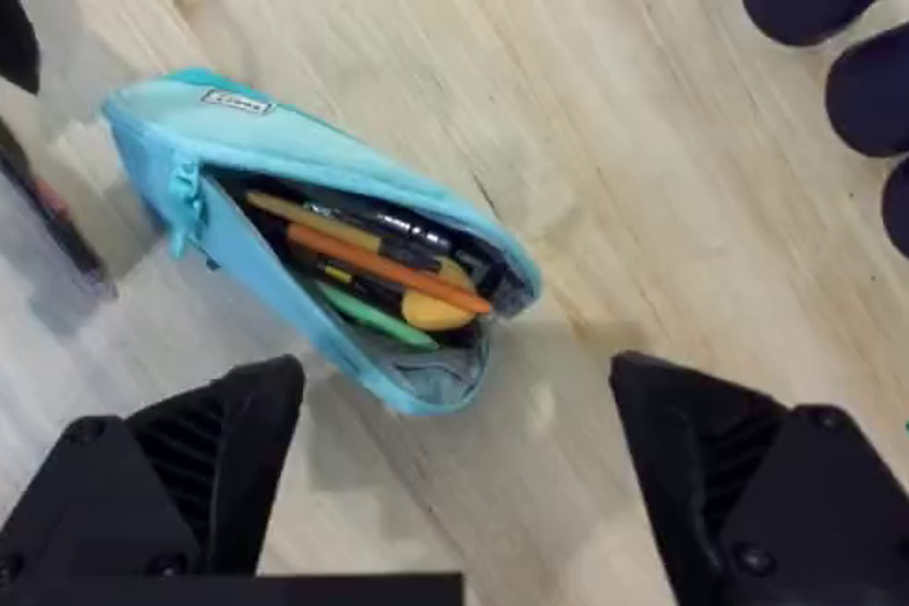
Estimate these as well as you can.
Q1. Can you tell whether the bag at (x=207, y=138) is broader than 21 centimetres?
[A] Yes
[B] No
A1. [B]

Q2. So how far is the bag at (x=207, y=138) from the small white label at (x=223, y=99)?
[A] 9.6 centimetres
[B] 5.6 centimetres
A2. [B]

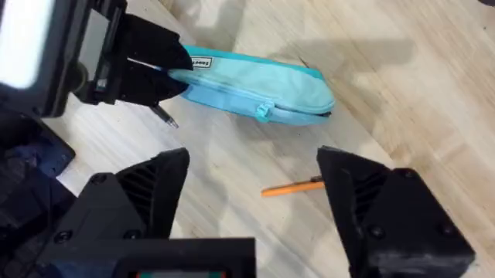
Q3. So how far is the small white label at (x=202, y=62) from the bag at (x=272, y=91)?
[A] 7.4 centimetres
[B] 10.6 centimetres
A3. [B]

